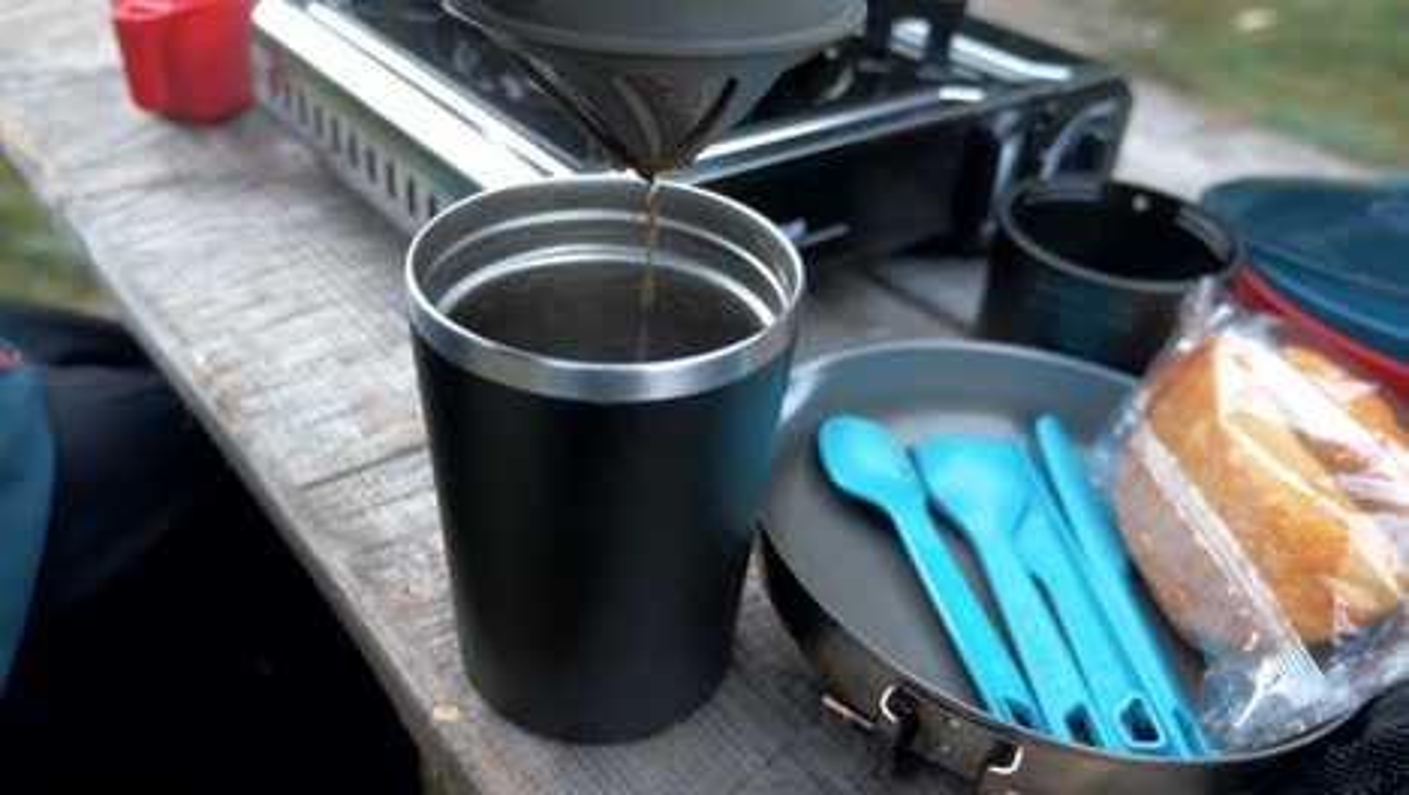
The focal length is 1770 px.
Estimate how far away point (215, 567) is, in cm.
62.4
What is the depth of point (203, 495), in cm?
61.5
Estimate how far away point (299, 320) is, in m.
0.580
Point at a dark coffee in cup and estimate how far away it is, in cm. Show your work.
Position in the image: (606, 311)
Opposite edges: (450, 308), (766, 317)
Size in pixels = sqrt((766 - 450)^2 + (317 - 308)^2) = 316 px
Actual size ≈ 7.6 cm
Depth = focal length * actual size / size in pixels = 1770 * 7.6 / 316 = 42.6 cm
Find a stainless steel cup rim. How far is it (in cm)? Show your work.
Position in the image: (624, 218)
Opposite edges: (407, 272), (802, 290)
Size in pixels = sqrt((802 - 407)^2 + (290 - 272)^2) = 395 px
Actual size ≈ 9.0 cm
Depth = focal length * actual size / size in pixels = 1770 * 9.0 / 395 = 40.3 cm
